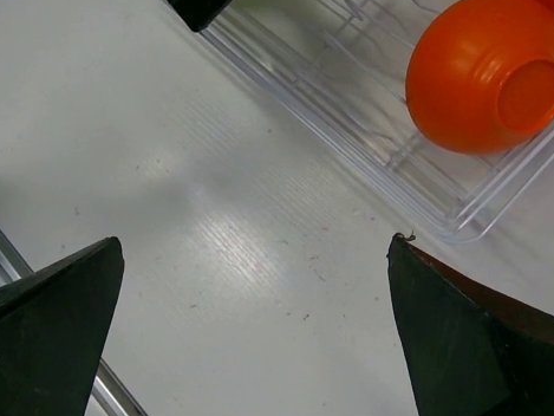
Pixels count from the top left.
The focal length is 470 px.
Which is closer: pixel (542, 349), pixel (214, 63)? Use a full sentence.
Of the two, pixel (542, 349) and pixel (214, 63), the one nearest the camera is pixel (542, 349).
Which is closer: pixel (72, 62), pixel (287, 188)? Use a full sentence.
Of the two, pixel (72, 62) and pixel (287, 188), the one nearest the camera is pixel (287, 188).
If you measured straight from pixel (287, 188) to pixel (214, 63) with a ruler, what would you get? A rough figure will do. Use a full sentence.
Measured point to point, pixel (287, 188) and pixel (214, 63) are 15 centimetres apart.
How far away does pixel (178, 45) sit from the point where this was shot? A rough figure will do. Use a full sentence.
From the lens, pixel (178, 45) is about 46 centimetres away.
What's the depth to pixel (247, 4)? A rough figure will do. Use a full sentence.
From the lens, pixel (247, 4) is about 45 centimetres away.
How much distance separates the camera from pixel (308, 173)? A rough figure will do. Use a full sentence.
The range from the camera to pixel (308, 173) is 42 centimetres.
